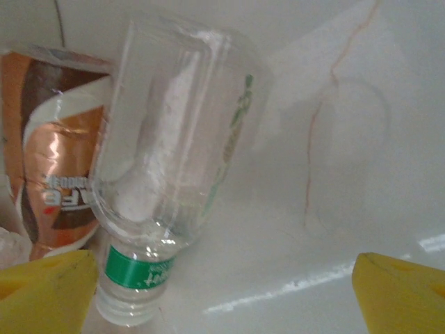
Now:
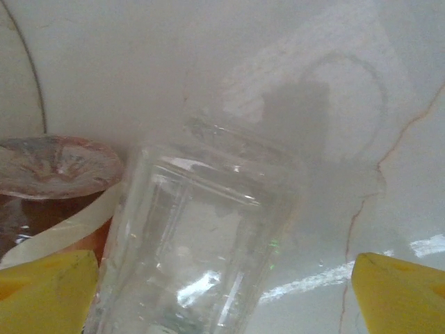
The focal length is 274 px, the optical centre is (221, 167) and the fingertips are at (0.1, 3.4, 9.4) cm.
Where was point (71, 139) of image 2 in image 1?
[81, 55]
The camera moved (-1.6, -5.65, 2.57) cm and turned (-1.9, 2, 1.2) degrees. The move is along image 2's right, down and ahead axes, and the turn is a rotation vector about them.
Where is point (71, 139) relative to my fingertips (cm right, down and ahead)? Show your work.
Same point in image 1: (81, 55)
Lens distortion: small
Without the rotation = (81, 55) rotated by (1.9, -2, -1.2) degrees = (64, 45)
Shift in y = 45 - 139 = -94 px
Pixels from centre = 45 - 167 = -122 px
Depth = (focal length · move down - pixels from centre · move ahead) / shift = (274 · (-5.65) - (-122) · 2.57) / (-94) = (-1548.1 - (-313.54)) / (-94) = -1234.56 / (-94) = 13.1 cm
Right of the camera = (x - centre x) · depth / focal length = (71 - 221) · 13.1 / 274 = -7.2 cm
Down from the camera = (y - centre y) · depth / focal length = (139 - 167) · 13.1 / 274 = -1.3 cm
Offset = (right, down, depth) - fingertips = (-7.2, -1.3, 13.1) - (0.1, 3.4, 9.4) = (-7.3, -4.7, 3.7) cm
Between the fingers? no
